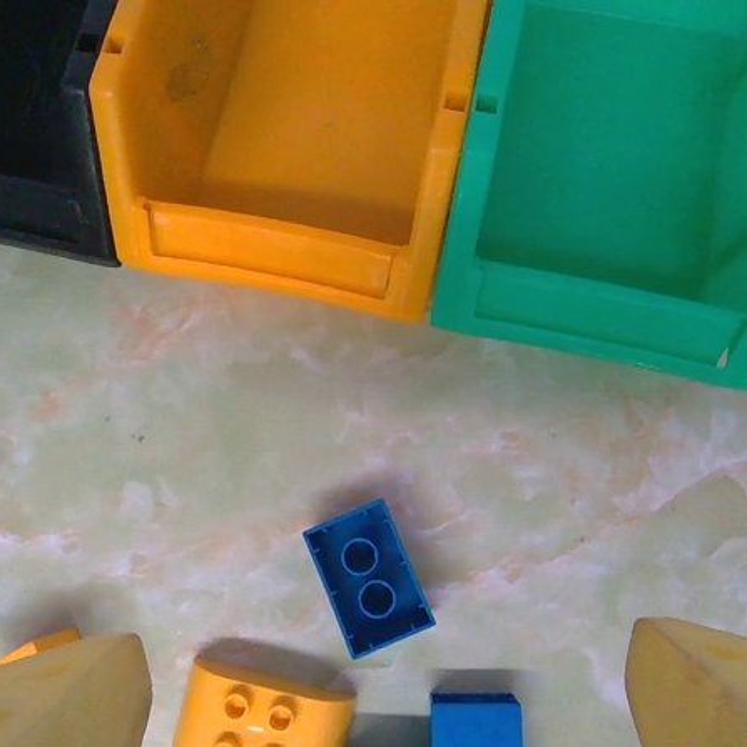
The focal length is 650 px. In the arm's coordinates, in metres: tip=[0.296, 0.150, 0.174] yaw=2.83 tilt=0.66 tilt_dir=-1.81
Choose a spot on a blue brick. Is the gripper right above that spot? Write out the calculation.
Blue brick: at (371, 584)
Spot straight below the gripper: (408, 594)
Offset right in the image: about -0.013 m
Offset up in the image: about 0.004 m
Image right, in the arm's axes = (cos(yaw), sin(yaw)) = (cos(2.83), sin(2.83)) = (-0.952, 0.307)
Image up, in the arm's axes = (-sin(yaw), cos(yaw)) = (-0.307, -0.952)
Move = offset right * image right + offset up * image up = -0.013 * (-0.952, 0.307) + 0.004 * (-0.307, -0.952) = (0.011, -0.008) m
New position = tip + move = (0.296, 0.150) + (0.011, -0.008) = (0.307, 0.142) m
Length of the move = sqrt(0.011^2 + (-0.008)^2) = 0.014 m
Lined up (within 0.02 m)? 0.014 < 0.02, so yes
